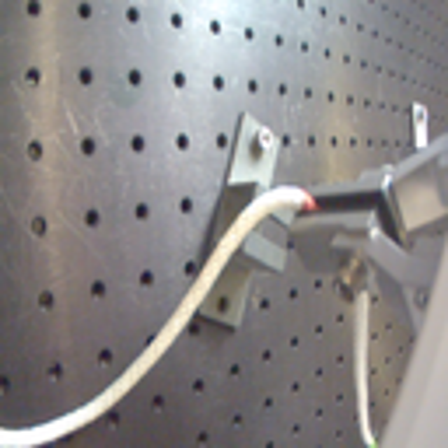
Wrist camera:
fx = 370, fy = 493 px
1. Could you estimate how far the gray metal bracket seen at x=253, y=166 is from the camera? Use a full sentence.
In this image, the depth of the gray metal bracket seen at x=253, y=166 is roughly 21 cm.
